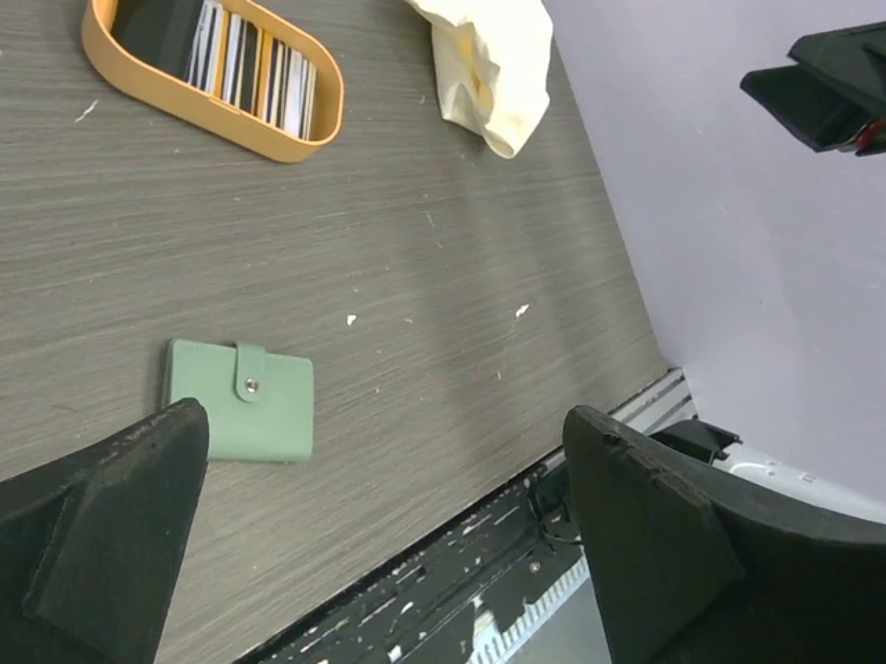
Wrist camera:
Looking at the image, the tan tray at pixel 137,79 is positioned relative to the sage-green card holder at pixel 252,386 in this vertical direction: up.
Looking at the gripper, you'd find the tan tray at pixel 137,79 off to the left in this shot.
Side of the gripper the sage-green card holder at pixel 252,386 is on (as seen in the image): left
